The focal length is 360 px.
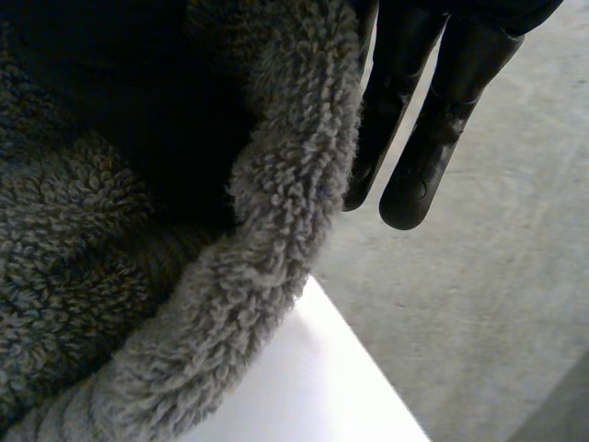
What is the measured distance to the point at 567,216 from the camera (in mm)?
698

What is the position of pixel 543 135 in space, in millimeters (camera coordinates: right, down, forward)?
(438, -143, 624)

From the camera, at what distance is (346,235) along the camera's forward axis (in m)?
0.58

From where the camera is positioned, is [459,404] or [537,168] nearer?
[537,168]

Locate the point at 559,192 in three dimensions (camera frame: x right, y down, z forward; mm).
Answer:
(503, -47, 674)

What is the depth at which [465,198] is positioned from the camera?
2.038 feet

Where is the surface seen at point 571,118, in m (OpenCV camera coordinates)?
(0.491, -0.174, 0.628)

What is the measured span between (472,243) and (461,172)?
0.14 m

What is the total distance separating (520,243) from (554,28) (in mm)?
370

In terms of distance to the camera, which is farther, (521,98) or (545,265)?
(545,265)

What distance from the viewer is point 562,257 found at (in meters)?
0.73

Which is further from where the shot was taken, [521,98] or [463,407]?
[463,407]

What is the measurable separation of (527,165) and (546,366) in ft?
1.67

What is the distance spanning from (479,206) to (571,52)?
28.4cm

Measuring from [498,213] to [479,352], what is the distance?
307mm

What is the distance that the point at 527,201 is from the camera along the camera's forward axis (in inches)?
26.01

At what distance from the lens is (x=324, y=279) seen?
59.8 cm

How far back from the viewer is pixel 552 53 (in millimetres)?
578

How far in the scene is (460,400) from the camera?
0.79 m

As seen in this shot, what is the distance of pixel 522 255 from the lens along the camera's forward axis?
70.0 centimetres

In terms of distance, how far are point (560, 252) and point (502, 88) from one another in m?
0.38
